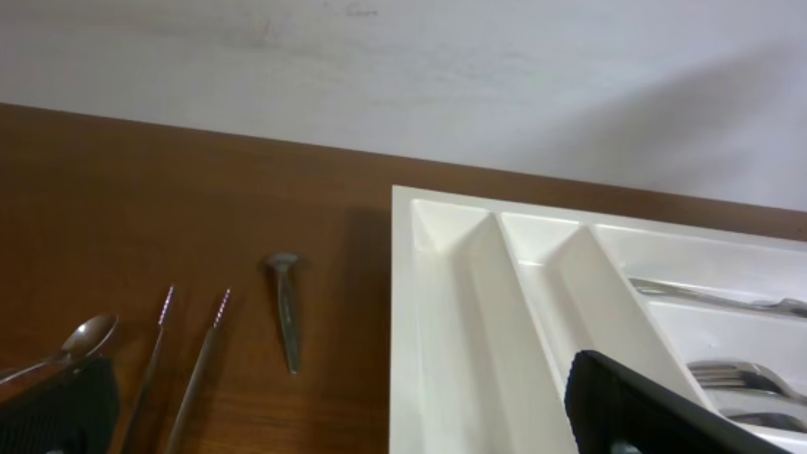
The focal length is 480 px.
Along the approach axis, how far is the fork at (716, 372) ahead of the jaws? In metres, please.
about 0.180 m
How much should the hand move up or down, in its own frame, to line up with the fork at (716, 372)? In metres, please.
0.179 m down
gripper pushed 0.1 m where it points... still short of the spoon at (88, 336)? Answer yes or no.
yes
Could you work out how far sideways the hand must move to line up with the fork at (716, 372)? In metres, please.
0.265 m right
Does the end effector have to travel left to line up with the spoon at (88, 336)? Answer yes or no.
yes
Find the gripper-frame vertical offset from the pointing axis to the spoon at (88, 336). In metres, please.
0.135 m down
